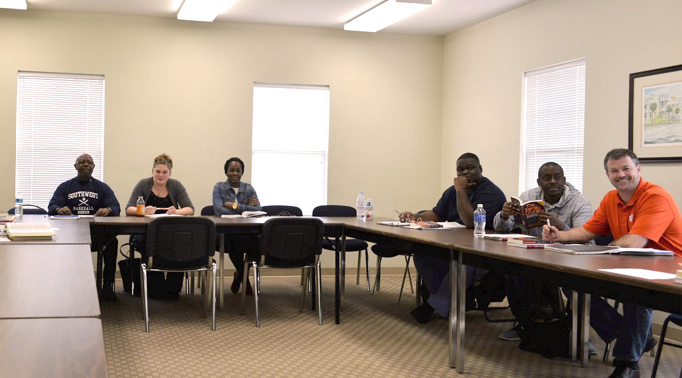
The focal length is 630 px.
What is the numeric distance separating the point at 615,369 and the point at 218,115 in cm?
485

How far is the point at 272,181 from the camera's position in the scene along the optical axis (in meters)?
7.10

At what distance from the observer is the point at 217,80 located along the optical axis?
6820mm

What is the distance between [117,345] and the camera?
3.95m

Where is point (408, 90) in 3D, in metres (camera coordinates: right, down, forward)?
(0.80, -1.16, 7.39)

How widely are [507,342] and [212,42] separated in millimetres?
4444

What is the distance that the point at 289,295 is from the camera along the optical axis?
19.3 feet

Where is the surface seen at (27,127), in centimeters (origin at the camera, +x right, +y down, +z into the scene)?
(-321, -63, 646)

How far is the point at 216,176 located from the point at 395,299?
242 centimetres

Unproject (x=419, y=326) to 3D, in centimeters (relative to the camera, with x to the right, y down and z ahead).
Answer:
(58, 102, 470)

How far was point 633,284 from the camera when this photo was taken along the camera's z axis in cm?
209

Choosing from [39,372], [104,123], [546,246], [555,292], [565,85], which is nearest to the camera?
[39,372]

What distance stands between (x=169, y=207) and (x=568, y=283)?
12.8 ft

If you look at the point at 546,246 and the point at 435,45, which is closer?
the point at 546,246

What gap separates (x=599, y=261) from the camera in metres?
2.56

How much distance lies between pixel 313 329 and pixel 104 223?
5.53ft

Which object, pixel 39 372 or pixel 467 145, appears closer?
pixel 39 372

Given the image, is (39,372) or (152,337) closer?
(39,372)

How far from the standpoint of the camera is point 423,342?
4.20m

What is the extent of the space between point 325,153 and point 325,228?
2.10 meters

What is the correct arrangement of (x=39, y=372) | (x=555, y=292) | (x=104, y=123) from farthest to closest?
(x=104, y=123)
(x=555, y=292)
(x=39, y=372)

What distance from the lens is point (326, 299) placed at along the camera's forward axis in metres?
5.73

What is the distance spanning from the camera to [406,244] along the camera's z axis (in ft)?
12.9
